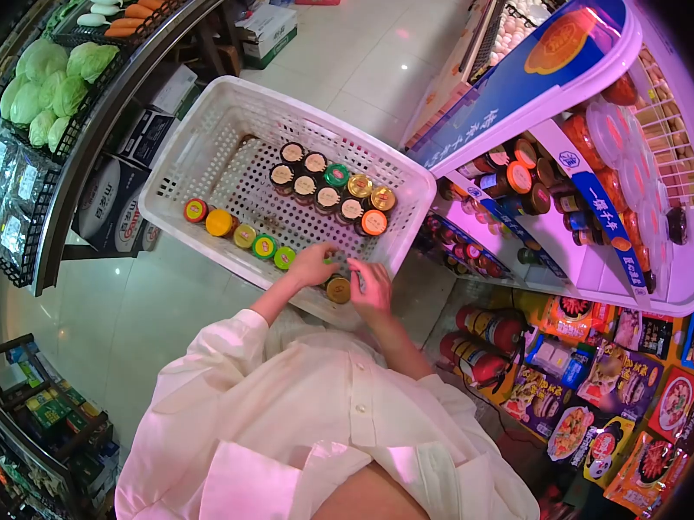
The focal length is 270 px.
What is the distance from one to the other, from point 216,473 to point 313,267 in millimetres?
350

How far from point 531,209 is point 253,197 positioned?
75.1cm

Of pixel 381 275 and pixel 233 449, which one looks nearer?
pixel 233 449

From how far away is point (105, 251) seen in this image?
72.9 cm

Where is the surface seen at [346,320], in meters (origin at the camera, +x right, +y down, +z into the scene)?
(-0.001, 0.119, 0.518)

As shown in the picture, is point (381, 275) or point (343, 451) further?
point (381, 275)

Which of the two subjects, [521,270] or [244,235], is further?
[521,270]

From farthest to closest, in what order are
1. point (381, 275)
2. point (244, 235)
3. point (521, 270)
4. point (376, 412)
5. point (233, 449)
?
point (521, 270), point (244, 235), point (381, 275), point (376, 412), point (233, 449)

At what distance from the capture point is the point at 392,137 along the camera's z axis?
128.2 cm

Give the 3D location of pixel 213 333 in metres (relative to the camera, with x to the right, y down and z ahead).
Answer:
(-0.184, 0.101, 0.326)

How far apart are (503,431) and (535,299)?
28.45 inches

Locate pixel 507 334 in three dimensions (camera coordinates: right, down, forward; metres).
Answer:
(0.598, 0.267, 0.830)

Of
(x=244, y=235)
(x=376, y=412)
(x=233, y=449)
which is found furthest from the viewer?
(x=244, y=235)

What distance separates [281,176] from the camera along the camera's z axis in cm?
64.0

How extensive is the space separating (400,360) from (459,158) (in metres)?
0.394

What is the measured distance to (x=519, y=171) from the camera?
0.424 metres

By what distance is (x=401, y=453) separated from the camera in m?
0.164

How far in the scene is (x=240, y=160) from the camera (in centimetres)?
75.1

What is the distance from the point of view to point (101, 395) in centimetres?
107.9

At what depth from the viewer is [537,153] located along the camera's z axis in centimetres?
44.3

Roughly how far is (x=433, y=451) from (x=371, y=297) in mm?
318

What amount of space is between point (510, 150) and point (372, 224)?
0.386 metres

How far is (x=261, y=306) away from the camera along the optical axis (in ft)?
1.251
